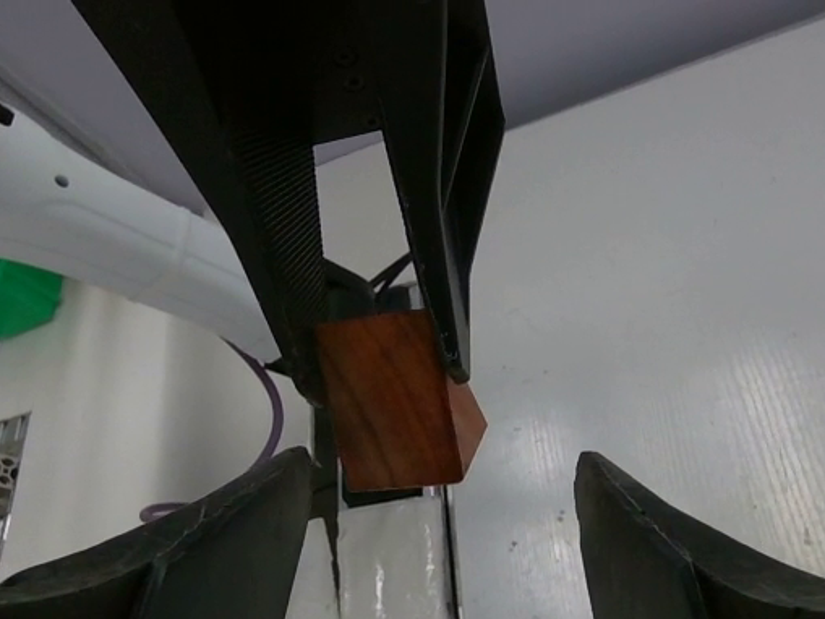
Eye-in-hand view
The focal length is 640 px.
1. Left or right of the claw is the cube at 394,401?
left
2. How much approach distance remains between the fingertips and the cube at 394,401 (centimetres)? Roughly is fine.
1
